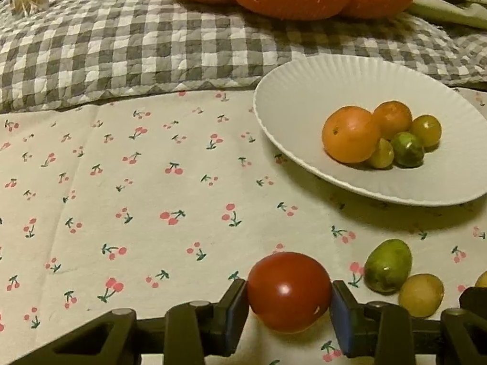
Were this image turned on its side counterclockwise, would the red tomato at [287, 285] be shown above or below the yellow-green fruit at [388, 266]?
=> Below.
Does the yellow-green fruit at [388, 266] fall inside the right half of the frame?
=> Yes.
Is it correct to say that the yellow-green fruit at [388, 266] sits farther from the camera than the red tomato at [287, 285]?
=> Yes.
